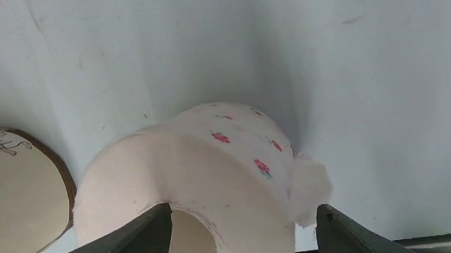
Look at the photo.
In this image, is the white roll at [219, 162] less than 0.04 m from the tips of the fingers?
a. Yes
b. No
a. Yes
